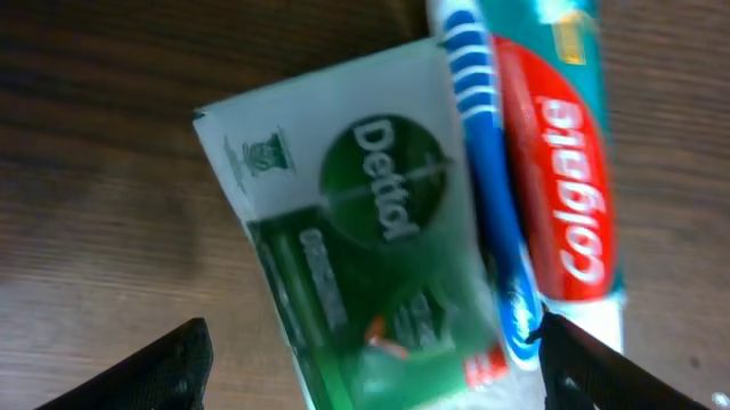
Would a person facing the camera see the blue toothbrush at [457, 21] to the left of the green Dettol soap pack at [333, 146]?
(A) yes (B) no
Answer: (A) yes
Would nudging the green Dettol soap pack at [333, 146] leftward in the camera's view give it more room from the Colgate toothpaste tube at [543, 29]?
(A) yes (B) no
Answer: (A) yes
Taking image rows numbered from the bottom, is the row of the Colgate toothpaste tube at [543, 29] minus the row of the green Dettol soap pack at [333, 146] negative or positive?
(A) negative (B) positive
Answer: (B) positive
